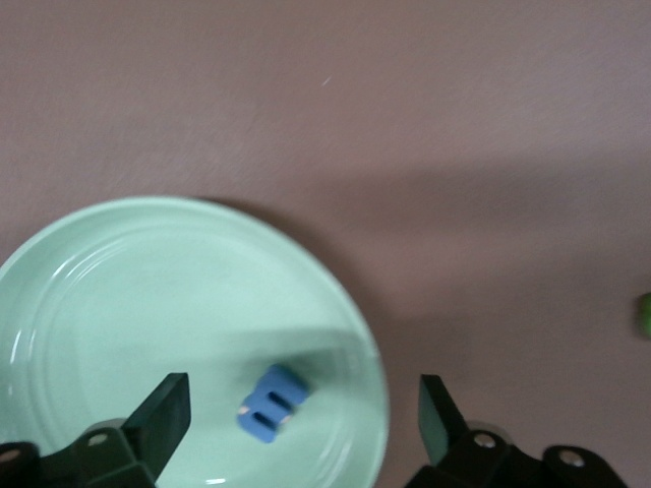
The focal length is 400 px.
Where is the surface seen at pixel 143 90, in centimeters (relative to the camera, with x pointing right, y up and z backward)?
(-8.8, 7.5, -18.5)

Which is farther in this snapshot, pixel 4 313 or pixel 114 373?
pixel 114 373

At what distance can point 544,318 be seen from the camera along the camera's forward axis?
197mm

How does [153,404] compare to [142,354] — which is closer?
[153,404]

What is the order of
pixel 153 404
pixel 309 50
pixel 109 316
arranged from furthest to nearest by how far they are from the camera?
1. pixel 109 316
2. pixel 309 50
3. pixel 153 404

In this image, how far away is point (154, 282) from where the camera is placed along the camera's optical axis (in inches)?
7.70

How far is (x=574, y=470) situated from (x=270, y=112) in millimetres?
171

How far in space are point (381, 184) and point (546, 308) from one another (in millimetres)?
103

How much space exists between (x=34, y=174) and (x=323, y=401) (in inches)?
7.27

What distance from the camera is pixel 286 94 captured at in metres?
0.183

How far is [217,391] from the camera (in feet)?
0.672

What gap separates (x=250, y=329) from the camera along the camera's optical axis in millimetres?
198

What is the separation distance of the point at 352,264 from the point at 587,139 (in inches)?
4.88

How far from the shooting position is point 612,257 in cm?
19.0

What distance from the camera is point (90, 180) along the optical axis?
0.636ft

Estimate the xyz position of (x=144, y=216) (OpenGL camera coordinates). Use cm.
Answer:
(-8.3, 1.5, -17.7)

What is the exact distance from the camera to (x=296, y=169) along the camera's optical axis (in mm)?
189

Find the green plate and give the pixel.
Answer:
(122,304)
